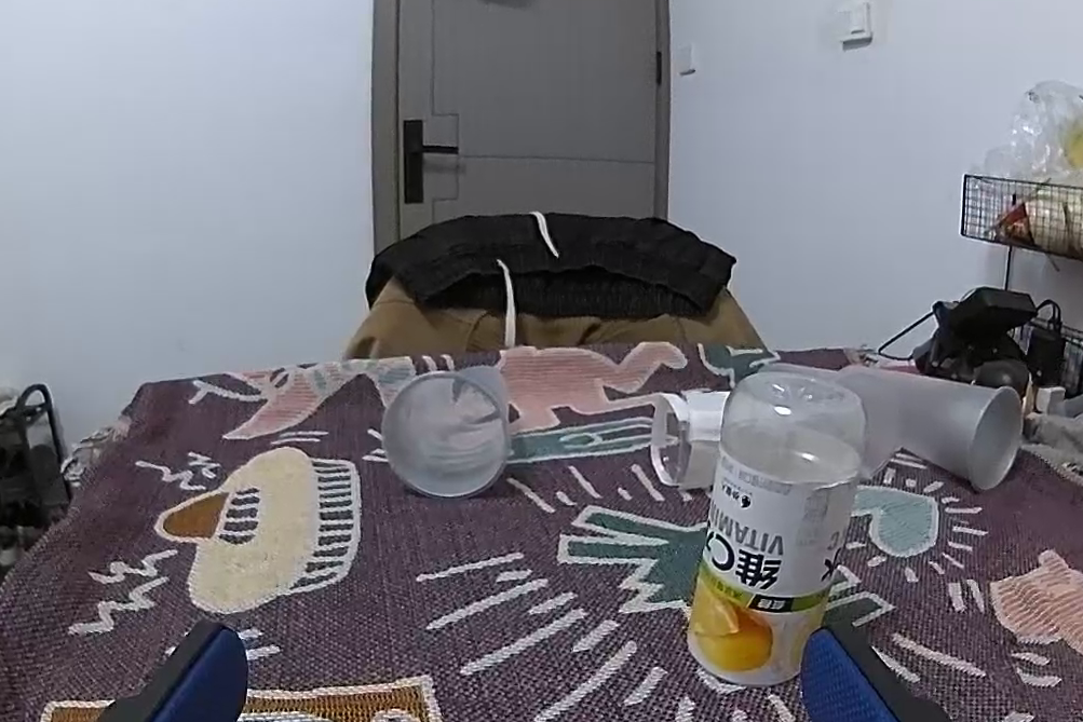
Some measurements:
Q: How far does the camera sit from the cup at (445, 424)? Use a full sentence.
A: The cup at (445, 424) lies at roughly 44.2 cm from the camera.
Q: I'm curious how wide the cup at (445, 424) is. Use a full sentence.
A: The width of the cup at (445, 424) is 8.6 cm.
